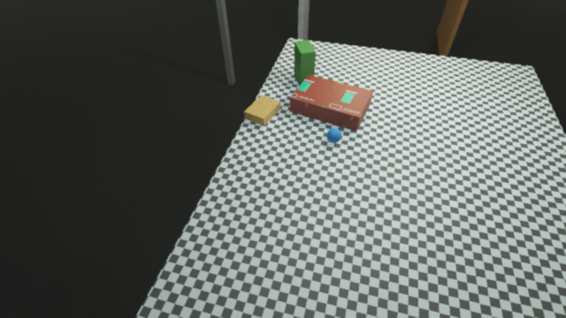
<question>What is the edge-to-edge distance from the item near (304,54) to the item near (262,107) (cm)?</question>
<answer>12.6</answer>
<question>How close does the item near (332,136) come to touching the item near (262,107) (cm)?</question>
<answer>17.7</answer>
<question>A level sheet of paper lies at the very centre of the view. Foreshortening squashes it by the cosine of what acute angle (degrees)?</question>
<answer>44</answer>
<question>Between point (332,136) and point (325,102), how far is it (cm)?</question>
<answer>12.1</answer>
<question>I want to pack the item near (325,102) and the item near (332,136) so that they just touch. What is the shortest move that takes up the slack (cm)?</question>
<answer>4.4</answer>
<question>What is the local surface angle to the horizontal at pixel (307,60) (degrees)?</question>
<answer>90</answer>
